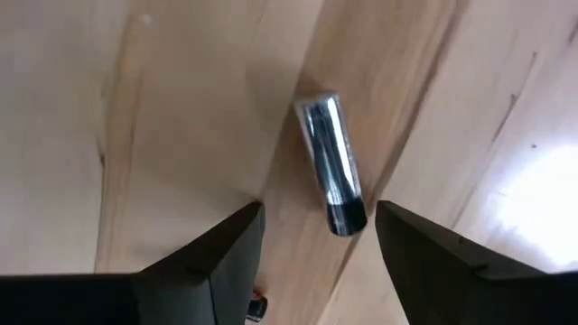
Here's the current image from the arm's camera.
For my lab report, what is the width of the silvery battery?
Around 0.013 m.

